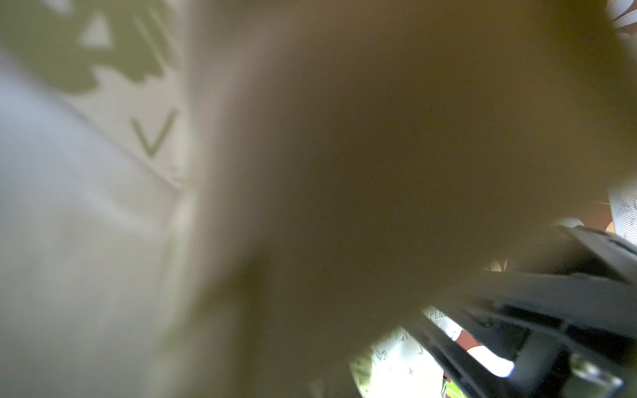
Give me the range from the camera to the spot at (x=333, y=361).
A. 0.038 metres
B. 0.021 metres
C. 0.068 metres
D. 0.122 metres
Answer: C.
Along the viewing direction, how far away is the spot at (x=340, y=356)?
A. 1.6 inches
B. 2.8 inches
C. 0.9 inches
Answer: B.
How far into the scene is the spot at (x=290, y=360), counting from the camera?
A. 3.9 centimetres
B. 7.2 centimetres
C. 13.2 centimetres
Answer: B.
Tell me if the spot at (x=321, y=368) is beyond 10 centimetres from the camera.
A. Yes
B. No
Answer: B.
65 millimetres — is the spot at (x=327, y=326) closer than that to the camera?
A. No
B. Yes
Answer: A.
